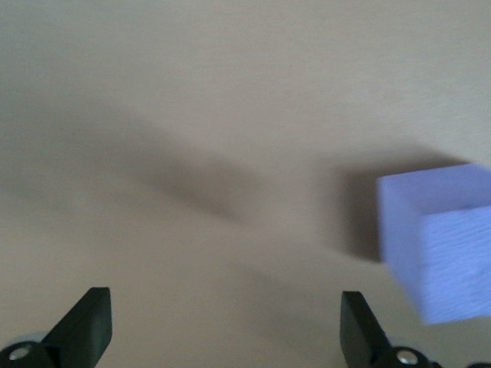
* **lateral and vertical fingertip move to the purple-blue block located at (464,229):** 10.7 cm right, 3.1 cm up
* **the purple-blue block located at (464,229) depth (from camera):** 17.6 cm
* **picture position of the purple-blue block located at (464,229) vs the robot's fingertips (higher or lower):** higher
